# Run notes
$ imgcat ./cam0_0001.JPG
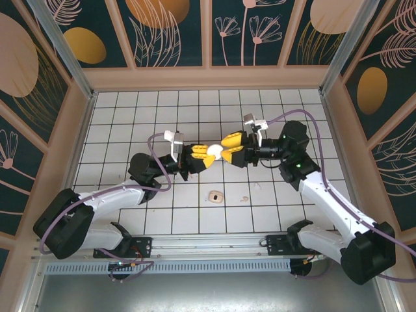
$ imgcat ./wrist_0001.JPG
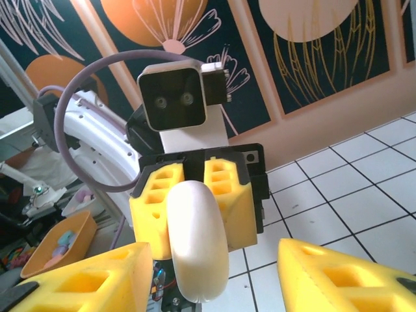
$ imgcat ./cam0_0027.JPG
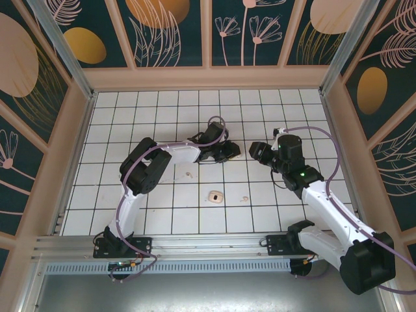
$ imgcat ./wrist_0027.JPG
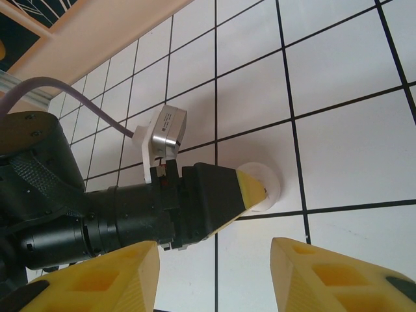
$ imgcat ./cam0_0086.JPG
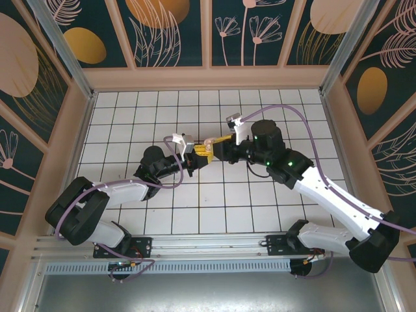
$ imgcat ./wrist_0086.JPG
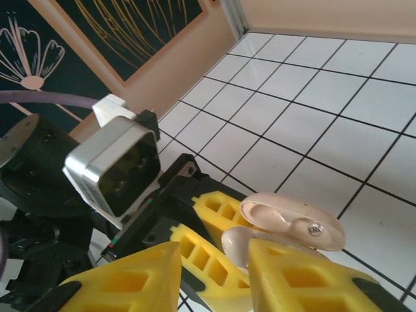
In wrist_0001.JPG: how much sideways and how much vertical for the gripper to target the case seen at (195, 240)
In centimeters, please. 0.7 centimetres to the left, then 0.1 centimetres up
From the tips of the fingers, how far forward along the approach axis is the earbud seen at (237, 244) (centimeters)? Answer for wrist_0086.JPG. 2.4 centimetres
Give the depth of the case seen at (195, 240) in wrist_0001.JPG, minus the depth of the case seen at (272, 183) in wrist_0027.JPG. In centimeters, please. -15.9 centimetres
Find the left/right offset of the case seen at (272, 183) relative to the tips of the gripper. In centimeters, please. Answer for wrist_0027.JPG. 6.2 centimetres to the right
